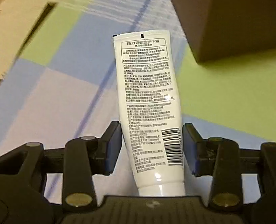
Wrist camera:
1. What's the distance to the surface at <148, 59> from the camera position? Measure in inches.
6.6in
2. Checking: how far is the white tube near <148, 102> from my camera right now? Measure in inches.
6.3in
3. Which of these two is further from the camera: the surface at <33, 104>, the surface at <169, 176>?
the surface at <33, 104>
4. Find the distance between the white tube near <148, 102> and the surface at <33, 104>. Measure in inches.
6.2in
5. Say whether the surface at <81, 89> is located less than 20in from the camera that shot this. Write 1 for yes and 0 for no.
1
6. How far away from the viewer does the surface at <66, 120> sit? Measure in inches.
9.9in
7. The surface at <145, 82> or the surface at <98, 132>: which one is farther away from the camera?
the surface at <98, 132>
